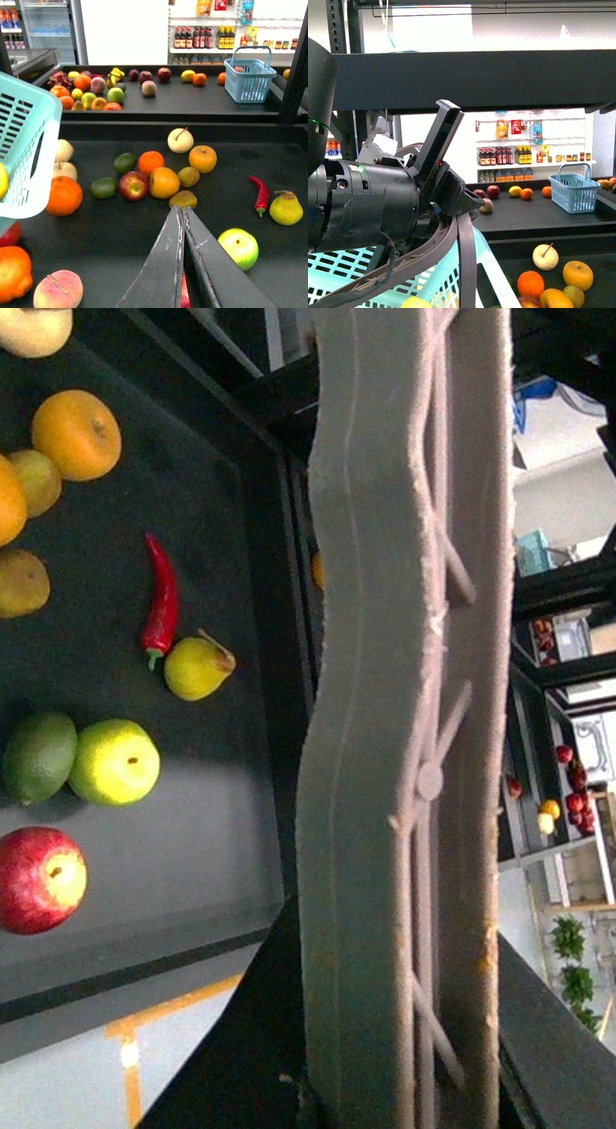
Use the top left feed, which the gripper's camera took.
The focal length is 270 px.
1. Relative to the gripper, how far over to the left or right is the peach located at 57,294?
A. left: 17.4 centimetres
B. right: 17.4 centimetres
A.
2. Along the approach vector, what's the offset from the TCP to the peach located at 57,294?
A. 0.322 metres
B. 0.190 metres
B.
